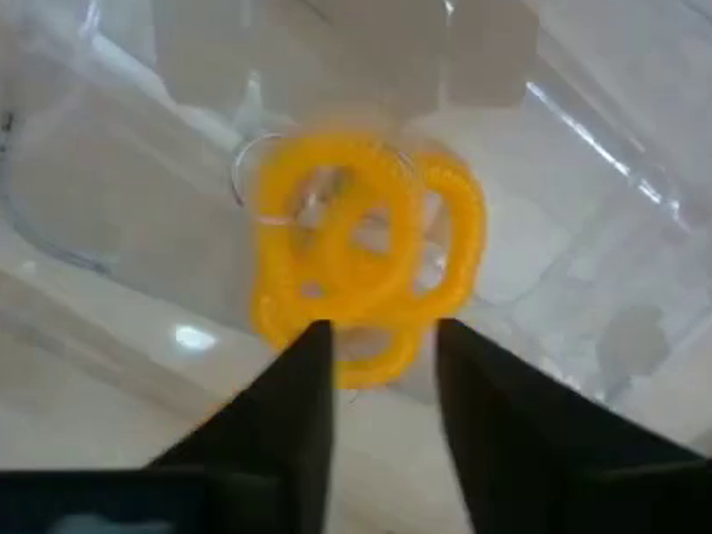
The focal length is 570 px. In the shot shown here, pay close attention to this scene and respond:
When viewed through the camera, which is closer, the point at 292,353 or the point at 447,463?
the point at 292,353

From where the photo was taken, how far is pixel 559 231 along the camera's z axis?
0.600ft

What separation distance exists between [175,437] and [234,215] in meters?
0.10

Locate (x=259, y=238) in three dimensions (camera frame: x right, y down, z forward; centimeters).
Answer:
(-2.9, -0.9, 17.0)

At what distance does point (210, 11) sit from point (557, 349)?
160 mm

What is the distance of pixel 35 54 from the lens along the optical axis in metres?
0.15

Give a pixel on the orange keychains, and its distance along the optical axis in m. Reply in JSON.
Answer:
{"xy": [362, 253], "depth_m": 0.170}

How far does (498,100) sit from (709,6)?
5.9cm

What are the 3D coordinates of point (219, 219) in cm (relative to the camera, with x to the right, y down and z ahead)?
(-4.2, -1.5, 17.4)

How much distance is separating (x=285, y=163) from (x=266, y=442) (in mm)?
111

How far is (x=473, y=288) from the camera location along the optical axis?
0.19 m

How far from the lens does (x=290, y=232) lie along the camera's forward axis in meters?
0.17

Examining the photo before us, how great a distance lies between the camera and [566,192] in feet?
0.58

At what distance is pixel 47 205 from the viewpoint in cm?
16.9

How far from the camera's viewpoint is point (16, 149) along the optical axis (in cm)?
16.0

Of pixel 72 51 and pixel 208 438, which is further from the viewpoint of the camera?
pixel 72 51

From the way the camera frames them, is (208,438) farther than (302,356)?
No

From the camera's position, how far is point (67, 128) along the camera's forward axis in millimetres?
157
